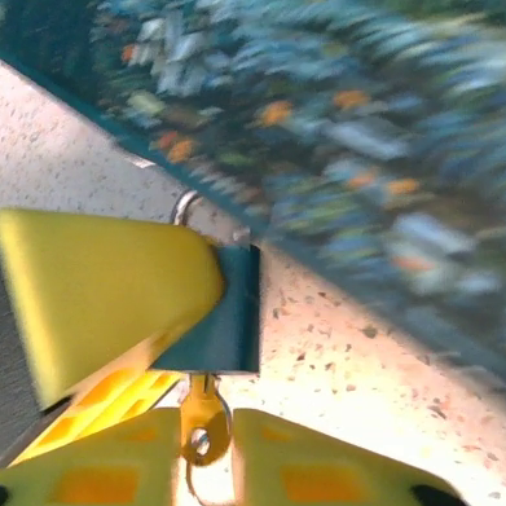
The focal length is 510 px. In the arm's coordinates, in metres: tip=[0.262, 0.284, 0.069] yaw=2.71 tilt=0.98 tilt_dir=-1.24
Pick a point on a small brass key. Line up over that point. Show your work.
Small brass key: pixel (199, 408)
Spot straight below the gripper: (213, 432)
Gap right in the picture ≈ -0.002 m
Gap up in the picture ≈ 0.005 m
Picture right, in the arm's axes = (cos(yaw), sin(yaw)) = (cos(2.71), sin(2.71)) = (-0.908, 0.418)
Picture up, in the arm's axes = (-sin(yaw), cos(yaw)) = (-0.418, -0.908)
Move = gap right × picture right + gap up × picture up = -0.002 × (-0.908, 0.418) + 0.005 × (-0.418, -0.908) = (0.000, -0.005) m
Goal = tip + move = (0.262, 0.284) + (0.000, -0.005) = (0.262, 0.279) m
Distance to move = √(0.000² + (-0.005)²) = 0.005 m
Lined up already (within 0.02 m)? 0.005 < 0.02, so yes
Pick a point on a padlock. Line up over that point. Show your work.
Padlock: pixel (232, 320)
Spot straight below the gripper: (213, 432)
Gap right in the picture ≈ 0.004 m
Gap up in the picture ≈ 0.020 m
Picture right, in the arm's axes = (cos(yaw), sin(yaw)) = (cos(2.71), sin(2.71)) = (-0.908, 0.418)
Picture up, in the arm's axes = (-sin(yaw), cos(yaw)) = (-0.418, -0.908)
Move = gap right × picture right + gap up × picture up = 0.004 × (-0.908, 0.418) + 0.020 × (-0.418, -0.908) = (-0.012, -0.016) m
Goal = tip + move = (0.262, 0.284) + (-0.012, -0.016) = (0.250, 0.268) m
Distance to move = √((-0.012)² + (-0.016)²) = 0.02000 m
Lined up already (within 0.02 m)? 0.02000 ≥ 0.02, so no
